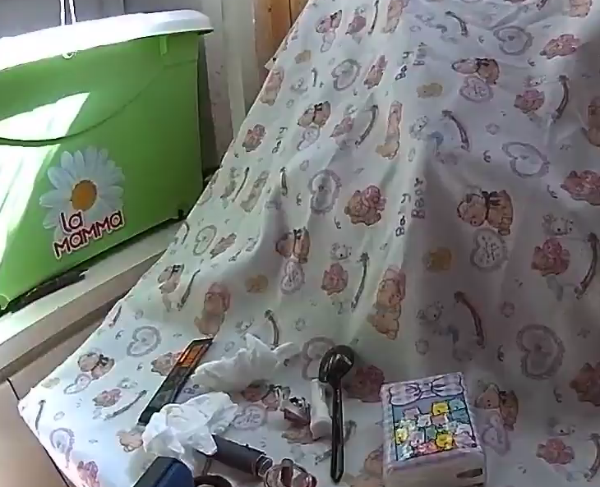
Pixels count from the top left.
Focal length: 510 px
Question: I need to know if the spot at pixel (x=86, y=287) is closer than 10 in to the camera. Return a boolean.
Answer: False

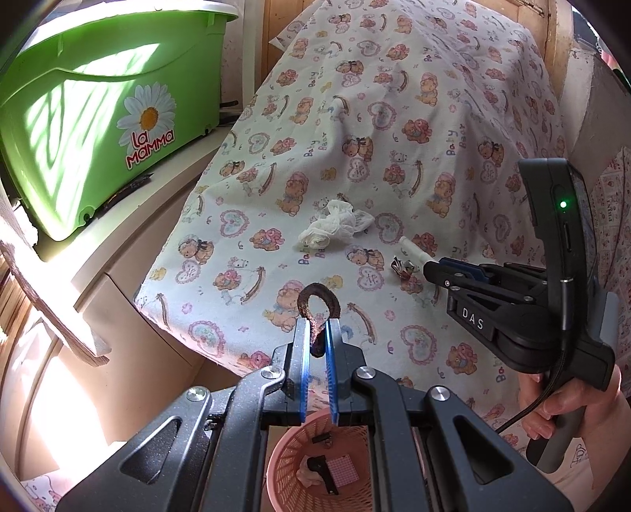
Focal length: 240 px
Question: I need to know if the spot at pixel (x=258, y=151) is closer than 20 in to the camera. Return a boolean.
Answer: True

